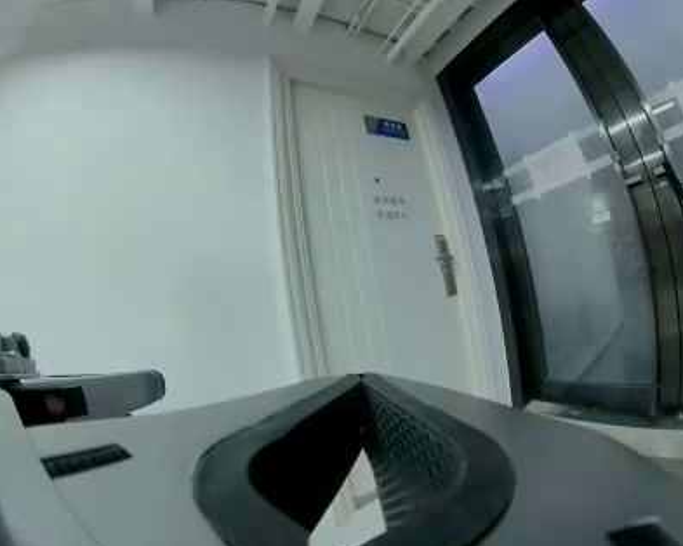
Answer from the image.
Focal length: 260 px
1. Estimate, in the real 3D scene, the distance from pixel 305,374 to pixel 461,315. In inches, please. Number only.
35.0
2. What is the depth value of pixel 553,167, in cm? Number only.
108.0
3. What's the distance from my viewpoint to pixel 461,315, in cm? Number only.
134.1
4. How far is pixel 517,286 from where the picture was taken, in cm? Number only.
139.6
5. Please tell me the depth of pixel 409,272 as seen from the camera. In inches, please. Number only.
49.1
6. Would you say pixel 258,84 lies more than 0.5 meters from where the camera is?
yes
